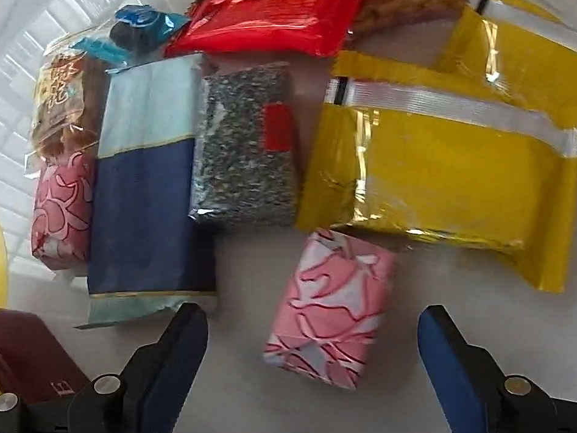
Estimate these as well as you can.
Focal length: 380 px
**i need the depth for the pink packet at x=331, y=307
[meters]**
The pink packet at x=331, y=307 sits about 0.11 m away.

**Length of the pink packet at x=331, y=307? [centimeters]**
Around 5 cm, longest side.

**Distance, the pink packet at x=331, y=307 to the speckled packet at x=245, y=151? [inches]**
Straight line: 2 in.

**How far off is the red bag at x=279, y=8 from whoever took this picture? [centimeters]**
14 cm, roughly.

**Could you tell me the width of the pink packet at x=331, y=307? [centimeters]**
The pink packet at x=331, y=307: about 3 cm.

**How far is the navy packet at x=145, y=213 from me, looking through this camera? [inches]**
Estimated at 5 in.

